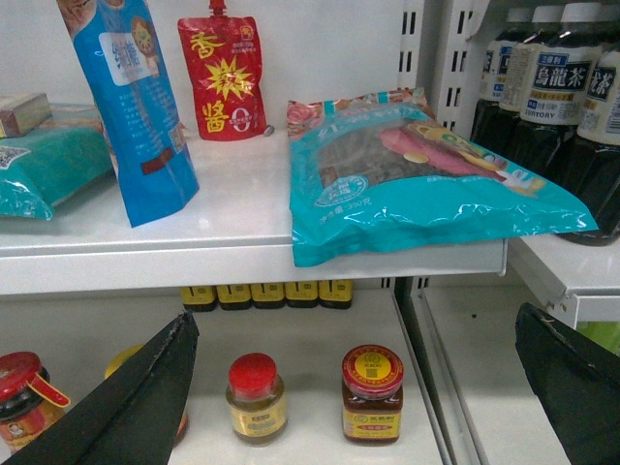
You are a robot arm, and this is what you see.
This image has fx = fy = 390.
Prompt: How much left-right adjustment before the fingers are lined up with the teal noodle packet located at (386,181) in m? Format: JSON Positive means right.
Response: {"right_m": 0.043}

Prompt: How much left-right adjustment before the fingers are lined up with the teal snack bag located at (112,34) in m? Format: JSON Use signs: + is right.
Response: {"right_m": -0.149}

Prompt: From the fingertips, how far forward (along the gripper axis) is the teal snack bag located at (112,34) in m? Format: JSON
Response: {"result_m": 0.230}

